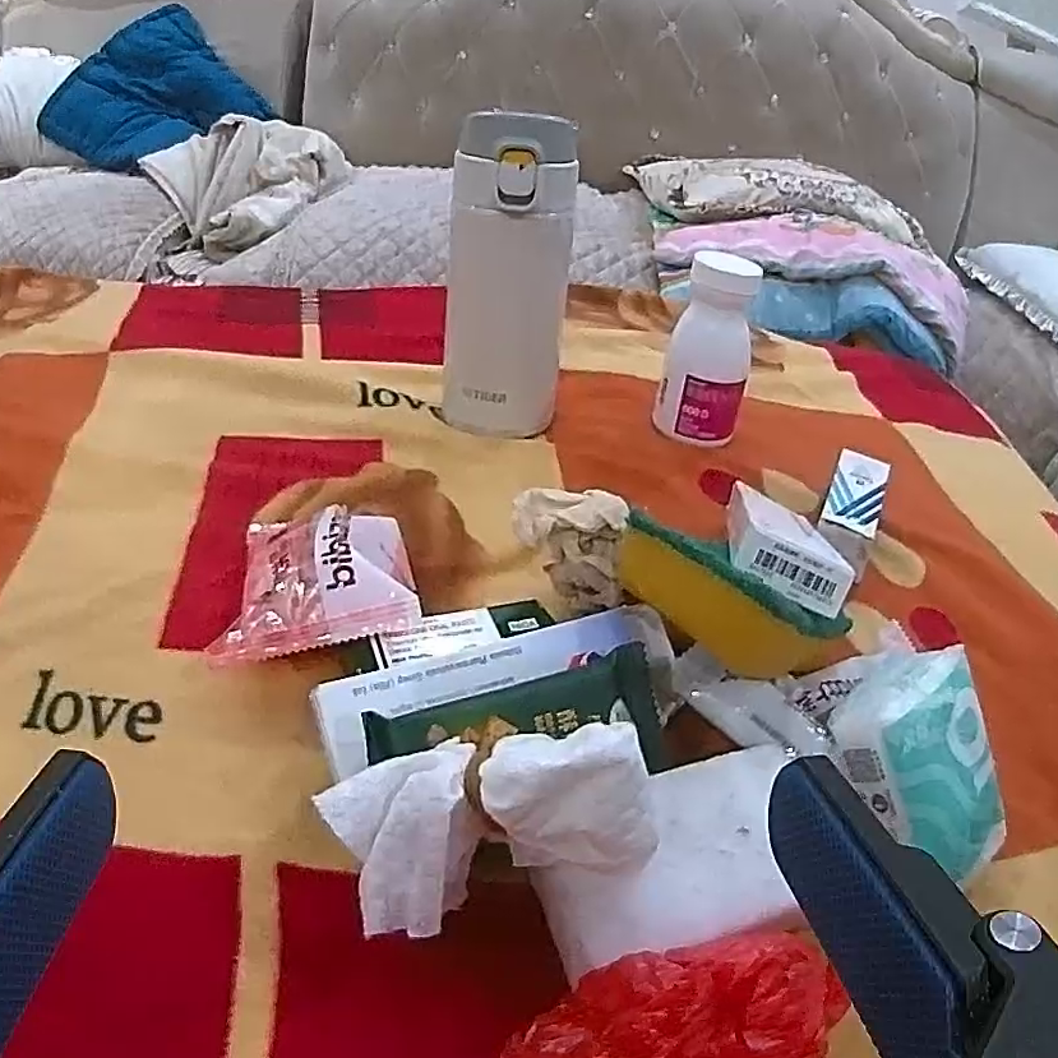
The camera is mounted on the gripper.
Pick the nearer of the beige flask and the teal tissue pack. The teal tissue pack.
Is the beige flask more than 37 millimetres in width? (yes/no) Yes.
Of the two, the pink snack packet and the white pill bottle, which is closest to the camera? The pink snack packet.
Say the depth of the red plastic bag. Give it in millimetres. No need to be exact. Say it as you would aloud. One hundred forty millimetres.
